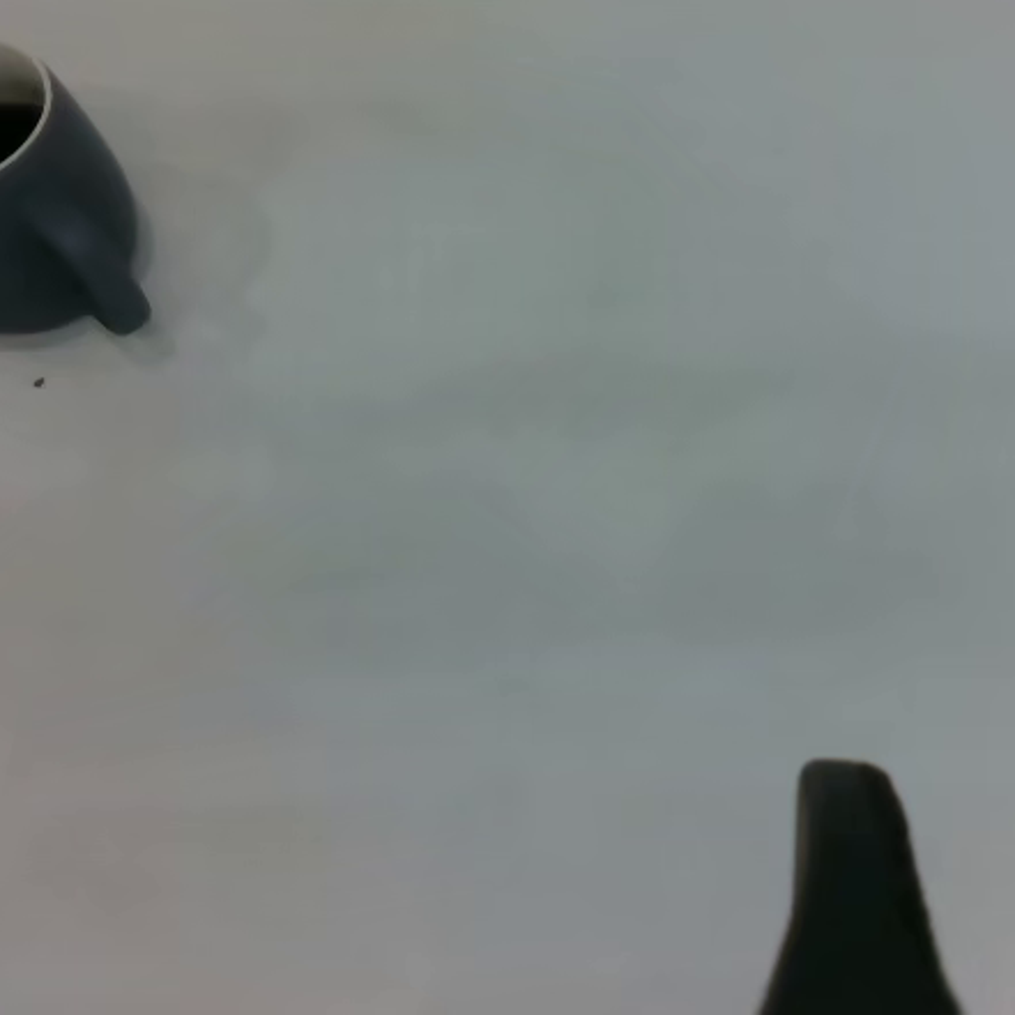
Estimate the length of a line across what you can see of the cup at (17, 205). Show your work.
True span ≈ 10.6 cm
Opposite edges: (17, 51), (17, 332)
Apparent span = 332 - 51 = 281 px
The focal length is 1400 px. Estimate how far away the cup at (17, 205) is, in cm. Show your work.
Depth = focal length × true span / apparent span = 1400 × 10.6 / 281 = 52.8 cm
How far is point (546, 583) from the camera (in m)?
0.512
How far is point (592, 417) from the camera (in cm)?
54.6
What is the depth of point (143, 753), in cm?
48.1
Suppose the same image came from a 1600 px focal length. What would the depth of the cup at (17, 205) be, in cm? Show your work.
Depth = focal length × true span / apparent span = 1600 × 10.6 / 281 = 60.4 cm
